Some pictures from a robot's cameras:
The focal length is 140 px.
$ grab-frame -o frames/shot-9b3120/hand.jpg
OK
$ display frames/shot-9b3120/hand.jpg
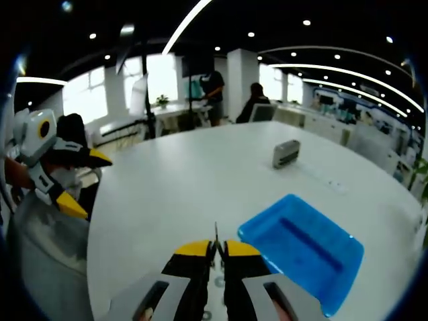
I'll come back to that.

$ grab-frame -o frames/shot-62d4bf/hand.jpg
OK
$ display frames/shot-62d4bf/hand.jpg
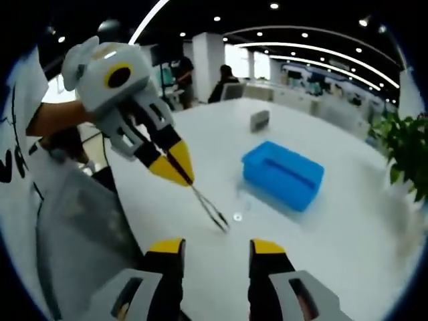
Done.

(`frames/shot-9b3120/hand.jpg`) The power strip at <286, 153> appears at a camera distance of 0.369 meters.
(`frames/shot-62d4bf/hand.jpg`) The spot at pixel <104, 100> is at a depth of 0.090 meters.
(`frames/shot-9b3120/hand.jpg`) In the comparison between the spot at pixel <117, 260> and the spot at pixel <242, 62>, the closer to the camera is the spot at pixel <117, 260>.
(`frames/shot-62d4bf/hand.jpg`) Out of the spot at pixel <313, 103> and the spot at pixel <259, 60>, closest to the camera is the spot at pixel <313, 103>.
